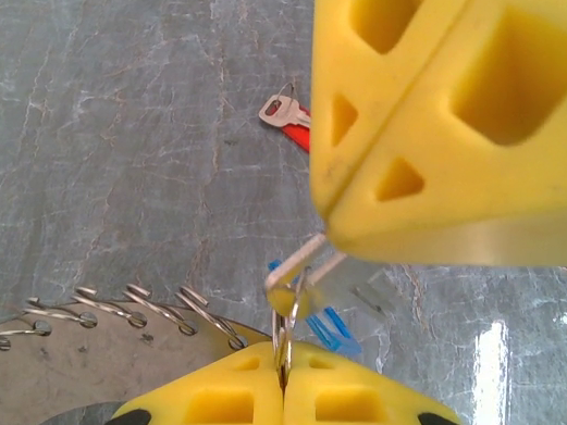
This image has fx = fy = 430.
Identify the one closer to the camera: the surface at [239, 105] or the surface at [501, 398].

surface at [501, 398]

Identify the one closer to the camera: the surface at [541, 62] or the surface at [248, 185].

surface at [541, 62]

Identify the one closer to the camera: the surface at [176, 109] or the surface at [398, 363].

surface at [398, 363]

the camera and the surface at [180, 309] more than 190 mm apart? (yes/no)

No

